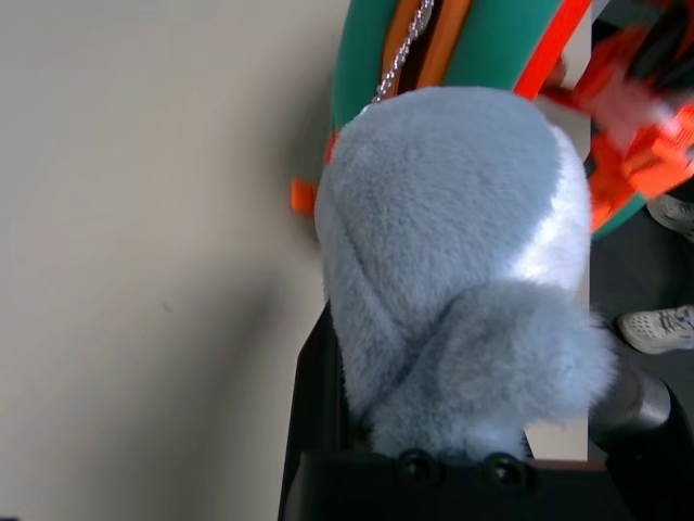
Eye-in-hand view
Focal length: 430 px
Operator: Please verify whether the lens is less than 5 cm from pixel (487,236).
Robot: No.
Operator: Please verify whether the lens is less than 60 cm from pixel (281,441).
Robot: Yes.
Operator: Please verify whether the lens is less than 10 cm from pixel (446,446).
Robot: Yes.
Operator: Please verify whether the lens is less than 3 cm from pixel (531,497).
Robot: No.
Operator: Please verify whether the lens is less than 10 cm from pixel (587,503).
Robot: Yes.
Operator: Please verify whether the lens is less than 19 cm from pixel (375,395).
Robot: Yes.
